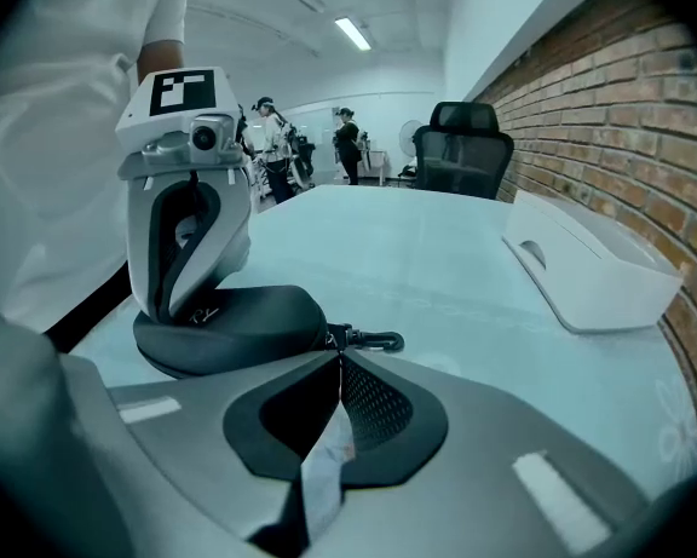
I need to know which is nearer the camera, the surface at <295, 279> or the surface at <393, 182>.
surface at <295, 279>

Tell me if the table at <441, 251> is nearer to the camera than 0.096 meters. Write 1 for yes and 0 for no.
0

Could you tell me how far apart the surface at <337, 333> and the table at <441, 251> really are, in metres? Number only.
0.186

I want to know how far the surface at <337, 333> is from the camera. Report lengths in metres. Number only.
0.137

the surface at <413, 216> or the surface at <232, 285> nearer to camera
surface at <232, 285>

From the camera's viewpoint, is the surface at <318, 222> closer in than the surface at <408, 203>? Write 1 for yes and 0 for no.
1

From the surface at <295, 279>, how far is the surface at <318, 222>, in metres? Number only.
0.169

